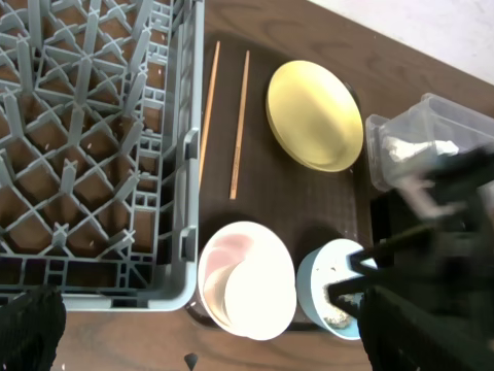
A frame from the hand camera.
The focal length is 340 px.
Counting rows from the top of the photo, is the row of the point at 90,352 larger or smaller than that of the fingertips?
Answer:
larger
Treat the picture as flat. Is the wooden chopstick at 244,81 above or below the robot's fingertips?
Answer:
above
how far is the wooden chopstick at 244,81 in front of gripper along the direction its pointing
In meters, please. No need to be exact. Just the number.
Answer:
0.44
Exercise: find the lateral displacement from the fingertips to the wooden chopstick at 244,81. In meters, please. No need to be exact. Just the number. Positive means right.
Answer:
0.05
